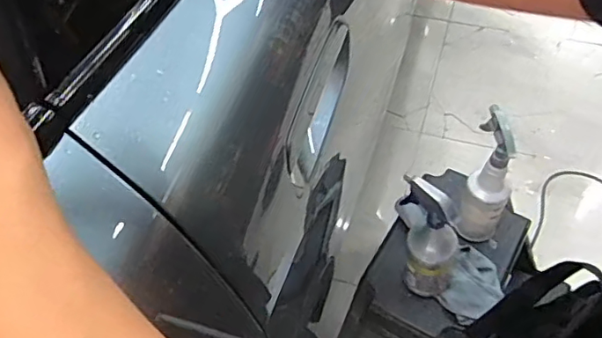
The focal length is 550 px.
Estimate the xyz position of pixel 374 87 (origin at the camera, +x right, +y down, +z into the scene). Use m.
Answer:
(0.257, -0.285, 1.925)

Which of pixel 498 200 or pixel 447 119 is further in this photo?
pixel 447 119

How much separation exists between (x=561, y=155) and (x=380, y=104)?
61.8cm

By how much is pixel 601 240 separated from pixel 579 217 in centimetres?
9.5

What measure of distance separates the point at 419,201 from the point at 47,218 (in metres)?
0.77

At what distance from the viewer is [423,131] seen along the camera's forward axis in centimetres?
194.5

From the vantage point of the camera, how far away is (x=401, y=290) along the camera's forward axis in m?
1.11

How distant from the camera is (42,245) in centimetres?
20.4

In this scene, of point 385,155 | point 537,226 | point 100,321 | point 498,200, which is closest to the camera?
point 100,321

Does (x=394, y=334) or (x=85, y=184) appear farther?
(x=394, y=334)

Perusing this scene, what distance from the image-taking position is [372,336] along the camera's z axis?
1.20 meters

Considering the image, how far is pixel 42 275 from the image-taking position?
196 millimetres

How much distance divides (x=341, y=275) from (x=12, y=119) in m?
1.42

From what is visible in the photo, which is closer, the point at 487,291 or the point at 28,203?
the point at 28,203

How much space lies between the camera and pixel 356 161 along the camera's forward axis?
2.00 metres

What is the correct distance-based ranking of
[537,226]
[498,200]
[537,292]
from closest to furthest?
[537,292] → [498,200] → [537,226]

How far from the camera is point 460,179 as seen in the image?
1273 millimetres

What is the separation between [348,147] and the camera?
6.554 feet

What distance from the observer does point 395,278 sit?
112.5 cm

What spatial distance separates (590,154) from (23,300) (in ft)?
6.28

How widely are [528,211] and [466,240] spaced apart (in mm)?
688

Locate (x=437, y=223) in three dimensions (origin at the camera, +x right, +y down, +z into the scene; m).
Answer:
(0.230, 0.091, 0.926)

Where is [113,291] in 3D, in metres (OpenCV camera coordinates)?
(-0.075, 0.049, 0.219)
